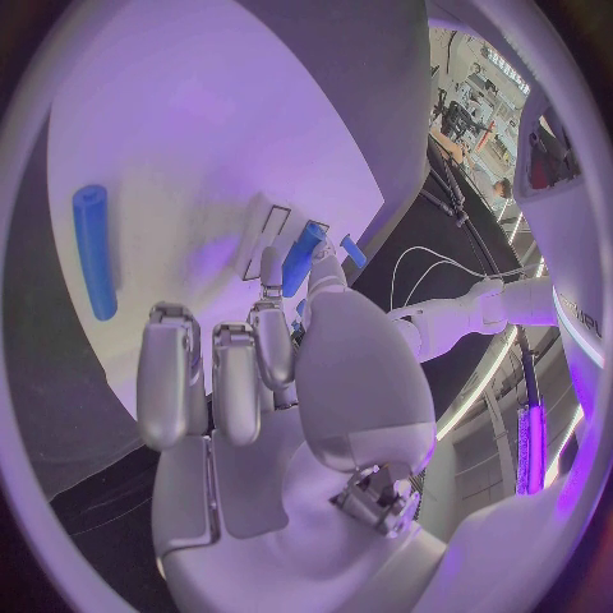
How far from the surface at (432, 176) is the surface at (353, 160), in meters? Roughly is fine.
About 0.74 meters apart.
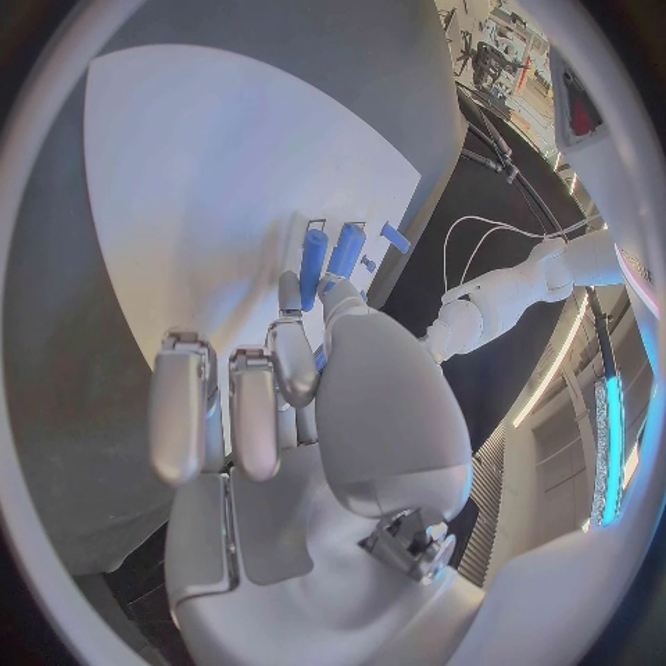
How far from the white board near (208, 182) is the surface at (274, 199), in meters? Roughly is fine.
About 0.04 meters apart.
